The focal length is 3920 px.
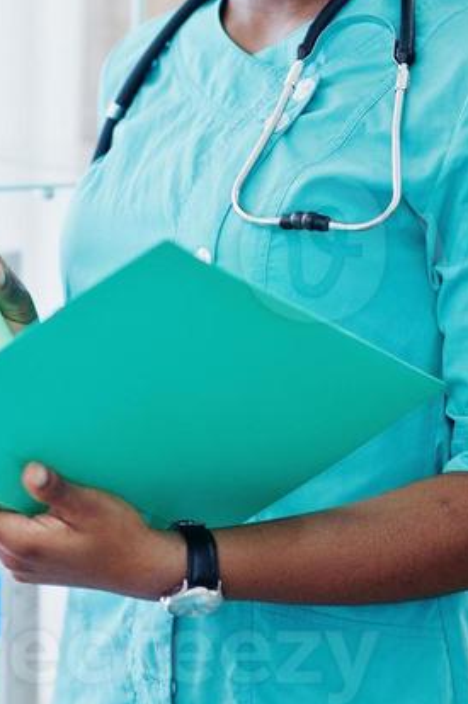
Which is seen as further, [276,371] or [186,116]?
[186,116]

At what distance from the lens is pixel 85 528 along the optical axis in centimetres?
252

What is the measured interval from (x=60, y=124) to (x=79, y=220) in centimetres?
169

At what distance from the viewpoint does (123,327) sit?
89.2 inches

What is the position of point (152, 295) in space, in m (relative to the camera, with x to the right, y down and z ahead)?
(-0.05, -0.03, 2.23)

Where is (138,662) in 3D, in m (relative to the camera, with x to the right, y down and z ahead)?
(-0.07, 0.24, 3.00)

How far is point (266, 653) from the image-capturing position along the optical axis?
9.48 ft

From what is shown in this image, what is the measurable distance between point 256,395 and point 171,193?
638mm

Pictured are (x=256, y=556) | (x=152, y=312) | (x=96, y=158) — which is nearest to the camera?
(x=152, y=312)

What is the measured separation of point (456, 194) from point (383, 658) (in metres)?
0.38

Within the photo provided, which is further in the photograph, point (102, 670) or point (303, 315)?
point (102, 670)

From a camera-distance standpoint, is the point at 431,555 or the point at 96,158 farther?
the point at 96,158

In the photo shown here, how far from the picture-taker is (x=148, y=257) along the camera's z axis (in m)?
2.15

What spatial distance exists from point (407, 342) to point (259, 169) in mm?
215

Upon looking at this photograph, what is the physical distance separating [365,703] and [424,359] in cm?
27

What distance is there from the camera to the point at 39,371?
7.49ft

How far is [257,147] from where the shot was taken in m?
2.91

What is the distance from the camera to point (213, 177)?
296 centimetres

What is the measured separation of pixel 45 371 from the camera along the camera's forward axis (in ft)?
7.51

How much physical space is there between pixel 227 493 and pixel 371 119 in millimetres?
350

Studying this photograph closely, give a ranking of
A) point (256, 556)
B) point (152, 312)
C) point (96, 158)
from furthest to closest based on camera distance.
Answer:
point (96, 158)
point (256, 556)
point (152, 312)

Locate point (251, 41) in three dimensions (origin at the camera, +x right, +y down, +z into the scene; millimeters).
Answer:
(14, -249, 3142)

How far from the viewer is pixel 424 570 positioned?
2708 mm
